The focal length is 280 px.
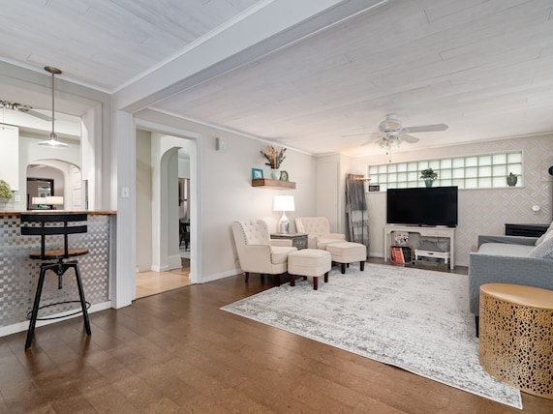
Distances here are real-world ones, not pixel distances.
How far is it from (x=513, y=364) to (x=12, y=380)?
3176 mm

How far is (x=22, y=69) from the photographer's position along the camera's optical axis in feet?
8.51

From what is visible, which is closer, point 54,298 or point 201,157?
point 54,298

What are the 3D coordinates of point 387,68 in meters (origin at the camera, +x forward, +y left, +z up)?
(2.57, -1.02, 1.27)

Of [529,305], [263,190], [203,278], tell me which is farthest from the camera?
[263,190]

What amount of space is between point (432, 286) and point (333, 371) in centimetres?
266

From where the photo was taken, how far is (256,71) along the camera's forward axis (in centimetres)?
265

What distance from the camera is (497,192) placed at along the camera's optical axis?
5108 millimetres

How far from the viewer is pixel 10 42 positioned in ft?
7.33

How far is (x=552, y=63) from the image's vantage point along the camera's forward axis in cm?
246

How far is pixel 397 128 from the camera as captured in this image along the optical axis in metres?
3.96

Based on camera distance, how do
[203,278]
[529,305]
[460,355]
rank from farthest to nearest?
[203,278] > [460,355] > [529,305]

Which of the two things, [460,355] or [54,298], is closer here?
[460,355]

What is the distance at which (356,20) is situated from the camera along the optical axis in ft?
6.27

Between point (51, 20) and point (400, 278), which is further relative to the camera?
point (400, 278)

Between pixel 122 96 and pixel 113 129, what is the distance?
376 millimetres

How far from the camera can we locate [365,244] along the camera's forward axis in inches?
248

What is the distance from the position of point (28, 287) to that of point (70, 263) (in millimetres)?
547

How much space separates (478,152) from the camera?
5.30 meters

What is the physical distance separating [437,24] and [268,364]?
2.66 meters

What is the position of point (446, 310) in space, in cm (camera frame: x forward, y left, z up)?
(297, -181, -110)

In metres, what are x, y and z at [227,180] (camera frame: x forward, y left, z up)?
(4.57, 0.80, 0.43)

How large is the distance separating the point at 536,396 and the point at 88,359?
2944mm
